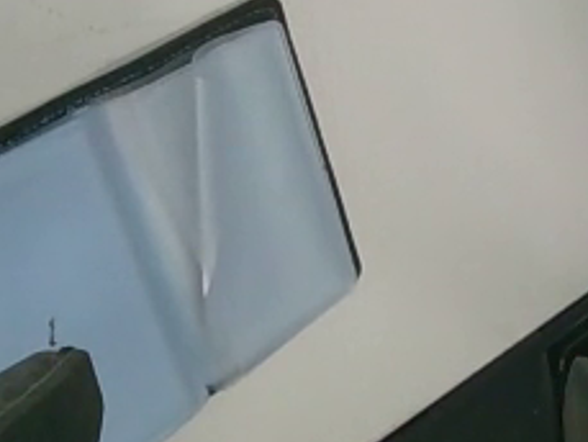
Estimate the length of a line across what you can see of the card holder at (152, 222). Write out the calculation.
Actual span ≈ 9.8 cm
Opposite edges: (6, 127), (164, 436)
Apparent span = √((164 − 6)² + (436 − 127)²) = 347 px
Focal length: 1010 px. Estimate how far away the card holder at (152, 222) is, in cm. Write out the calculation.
Depth = focal length × actual span / apparent span = 1010 × 9.8 / 347 = 28.5 cm
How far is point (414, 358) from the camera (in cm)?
40.0
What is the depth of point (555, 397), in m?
0.488
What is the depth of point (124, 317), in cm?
27.7
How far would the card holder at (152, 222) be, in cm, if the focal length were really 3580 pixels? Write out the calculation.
Depth = focal length × actual span / apparent span = 3580 × 9.8 / 347 = 101.1 cm
